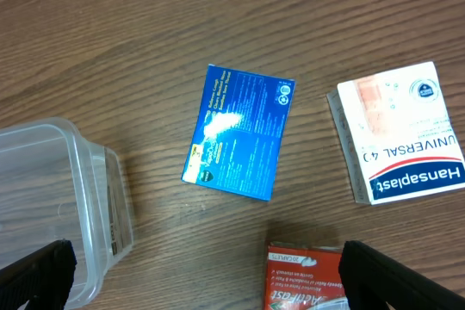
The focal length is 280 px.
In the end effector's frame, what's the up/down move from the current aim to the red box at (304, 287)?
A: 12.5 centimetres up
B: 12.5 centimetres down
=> B
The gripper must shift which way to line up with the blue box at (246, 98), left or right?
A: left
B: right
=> B
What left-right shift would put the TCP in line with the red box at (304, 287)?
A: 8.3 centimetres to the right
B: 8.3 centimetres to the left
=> A
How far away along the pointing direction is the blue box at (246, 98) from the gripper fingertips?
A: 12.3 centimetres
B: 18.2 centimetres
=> B
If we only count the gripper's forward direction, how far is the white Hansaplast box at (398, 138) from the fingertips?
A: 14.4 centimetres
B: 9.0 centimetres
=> A
